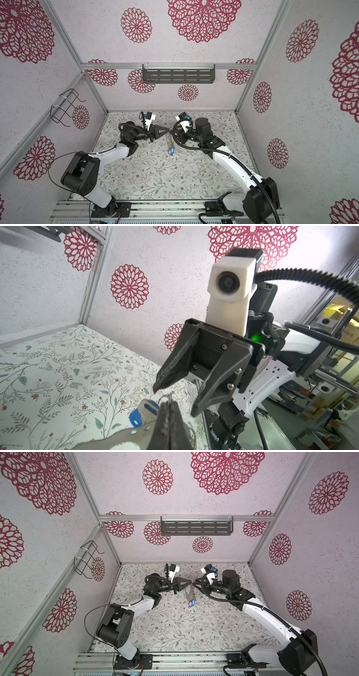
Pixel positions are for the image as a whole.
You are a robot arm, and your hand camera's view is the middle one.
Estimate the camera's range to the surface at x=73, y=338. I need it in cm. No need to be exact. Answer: 55 centimetres
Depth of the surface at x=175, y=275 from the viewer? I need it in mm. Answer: 631 millimetres
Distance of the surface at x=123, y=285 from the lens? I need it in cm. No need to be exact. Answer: 67 centimetres
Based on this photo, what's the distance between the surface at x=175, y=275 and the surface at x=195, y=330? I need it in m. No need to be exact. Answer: 0.55 metres
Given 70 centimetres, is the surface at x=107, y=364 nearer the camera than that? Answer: yes
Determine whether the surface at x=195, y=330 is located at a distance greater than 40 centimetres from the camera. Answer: no
